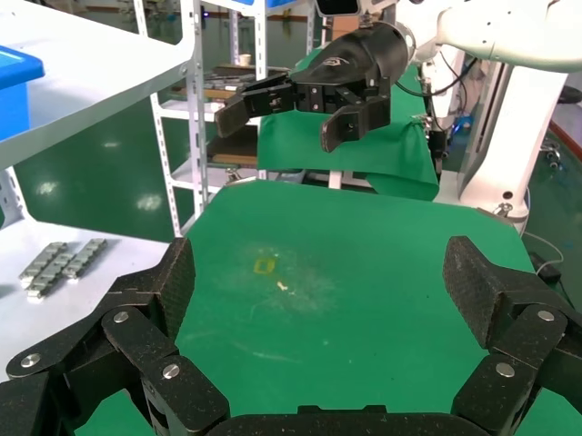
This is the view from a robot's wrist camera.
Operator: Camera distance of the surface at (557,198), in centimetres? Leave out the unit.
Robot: 315.7
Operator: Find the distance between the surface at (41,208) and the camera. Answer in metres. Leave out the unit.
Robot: 2.509
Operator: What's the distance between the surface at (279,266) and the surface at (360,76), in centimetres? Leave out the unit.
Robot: 36.3
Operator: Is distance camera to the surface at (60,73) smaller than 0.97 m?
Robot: yes
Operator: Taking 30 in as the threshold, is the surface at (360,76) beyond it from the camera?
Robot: no
